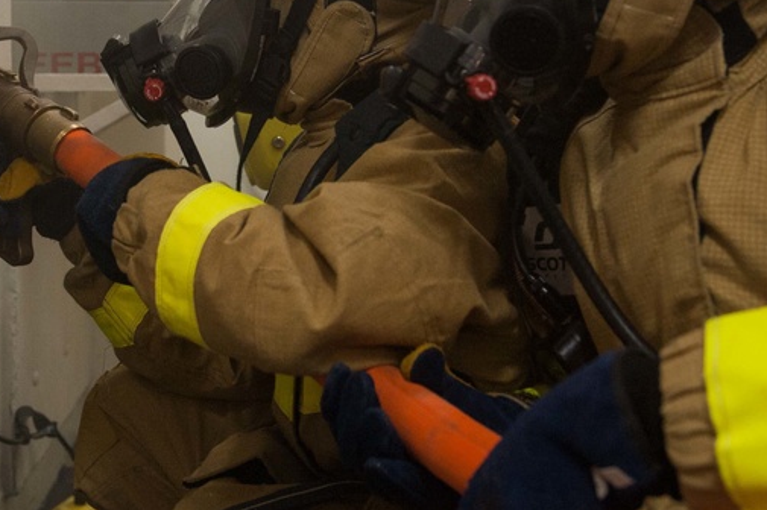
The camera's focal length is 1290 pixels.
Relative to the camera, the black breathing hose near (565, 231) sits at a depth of 106.0 cm.
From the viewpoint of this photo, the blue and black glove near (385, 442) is 104.2 cm away.
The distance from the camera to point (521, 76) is 107.9 cm.
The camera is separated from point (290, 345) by 107.5 cm.
